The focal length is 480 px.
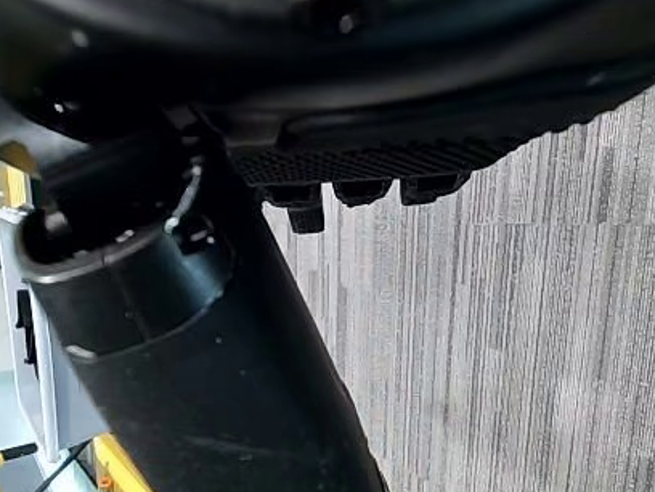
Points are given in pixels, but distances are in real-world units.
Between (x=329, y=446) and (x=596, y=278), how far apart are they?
635 mm

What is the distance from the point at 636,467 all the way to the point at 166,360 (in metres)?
0.706

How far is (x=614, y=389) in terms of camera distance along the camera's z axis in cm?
61.0

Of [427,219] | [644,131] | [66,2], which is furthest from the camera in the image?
[427,219]

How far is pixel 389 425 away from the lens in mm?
888

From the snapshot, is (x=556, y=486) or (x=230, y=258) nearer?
(x=230, y=258)

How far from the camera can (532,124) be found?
7.2 cm

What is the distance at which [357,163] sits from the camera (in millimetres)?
80

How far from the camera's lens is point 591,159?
62.2 centimetres

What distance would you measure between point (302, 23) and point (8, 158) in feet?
0.151

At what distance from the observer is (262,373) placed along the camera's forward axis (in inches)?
2.89

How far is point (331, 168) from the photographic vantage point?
0.264ft

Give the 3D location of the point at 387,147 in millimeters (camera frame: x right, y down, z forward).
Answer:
(9, -14, 75)

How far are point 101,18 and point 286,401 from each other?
0.183 ft

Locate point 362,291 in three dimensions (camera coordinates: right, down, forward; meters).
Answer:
(0.065, 0.088, 0.936)

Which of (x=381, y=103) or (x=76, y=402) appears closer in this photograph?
(x=381, y=103)

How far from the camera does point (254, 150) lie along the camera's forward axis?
0.073 m

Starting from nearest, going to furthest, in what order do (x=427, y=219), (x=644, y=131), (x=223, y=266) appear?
(x=223, y=266)
(x=644, y=131)
(x=427, y=219)

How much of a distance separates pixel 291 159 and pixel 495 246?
0.697m

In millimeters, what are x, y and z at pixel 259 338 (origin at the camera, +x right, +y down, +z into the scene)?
(-11, 14, 73)

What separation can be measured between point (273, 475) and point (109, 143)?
0.185 feet

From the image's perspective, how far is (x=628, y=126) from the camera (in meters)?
0.588

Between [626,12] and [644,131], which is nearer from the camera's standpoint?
[626,12]
